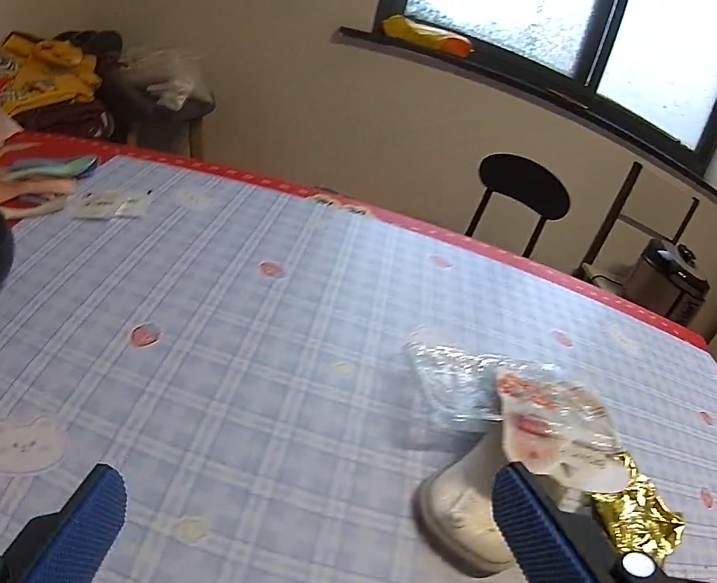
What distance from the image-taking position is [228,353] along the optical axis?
1.211ft

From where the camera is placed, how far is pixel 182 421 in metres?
0.304

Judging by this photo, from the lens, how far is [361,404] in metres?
0.365

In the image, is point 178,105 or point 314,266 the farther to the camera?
point 178,105

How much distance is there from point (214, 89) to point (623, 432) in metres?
1.278

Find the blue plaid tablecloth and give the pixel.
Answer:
(236, 386)

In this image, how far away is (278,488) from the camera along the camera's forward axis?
0.933 ft

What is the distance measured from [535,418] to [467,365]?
0.097 metres

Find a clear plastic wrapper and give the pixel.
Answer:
[449,377]

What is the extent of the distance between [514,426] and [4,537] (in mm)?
354

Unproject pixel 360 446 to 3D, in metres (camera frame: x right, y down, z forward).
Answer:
(0.003, 0.115, 0.331)

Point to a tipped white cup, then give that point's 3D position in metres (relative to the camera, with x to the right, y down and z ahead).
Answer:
[460,512], at (0.072, 0.145, 0.279)

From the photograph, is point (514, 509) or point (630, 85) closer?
point (514, 509)

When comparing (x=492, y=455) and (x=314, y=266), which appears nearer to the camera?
(x=492, y=455)

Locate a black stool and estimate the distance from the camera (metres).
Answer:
(522,191), 1.089 metres

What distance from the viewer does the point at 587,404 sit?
1.200 ft

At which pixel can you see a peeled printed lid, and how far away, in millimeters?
(556, 439), 306 millimeters

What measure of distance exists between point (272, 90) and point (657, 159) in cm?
129.7

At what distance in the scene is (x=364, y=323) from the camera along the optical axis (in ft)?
1.467

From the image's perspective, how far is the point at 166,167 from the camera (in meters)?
0.617

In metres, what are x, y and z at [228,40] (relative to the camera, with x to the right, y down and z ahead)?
(-0.344, -0.719, 1.131)

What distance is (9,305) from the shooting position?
13.24 inches
